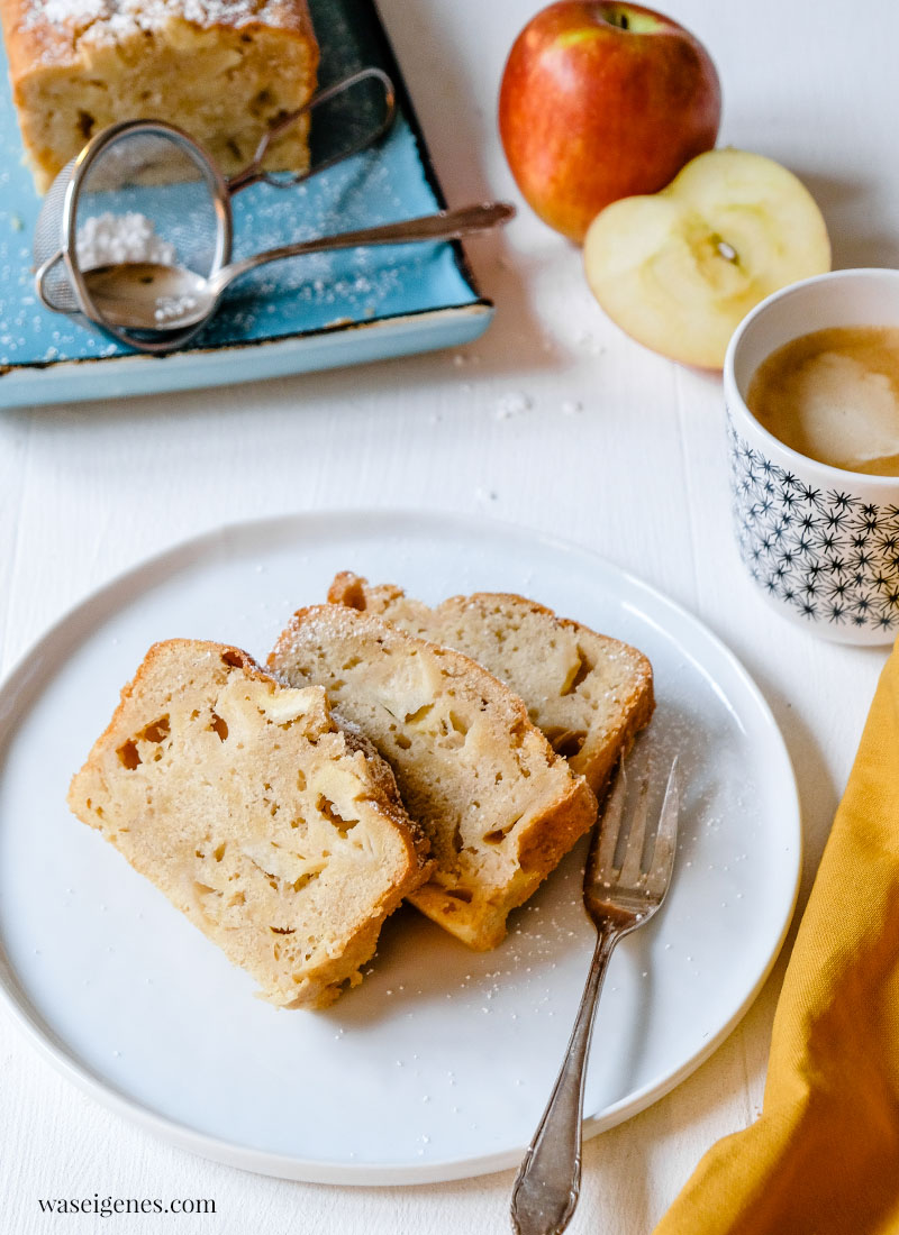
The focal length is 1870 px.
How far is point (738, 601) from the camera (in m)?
0.565
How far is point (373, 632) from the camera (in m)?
0.516
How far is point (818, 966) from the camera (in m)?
0.462
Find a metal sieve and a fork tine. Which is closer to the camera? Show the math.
Metal sieve: at (162, 200), depth ≈ 67.0 cm
Fork tine: at (665, 838), depth ≈ 49.2 cm
Compare the depths: 49.2 < 67.0
Closer to the camera: fork tine
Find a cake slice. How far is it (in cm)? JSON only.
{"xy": [254, 817], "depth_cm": 48.2}
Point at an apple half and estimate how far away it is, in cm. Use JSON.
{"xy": [702, 254], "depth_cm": 59.8}
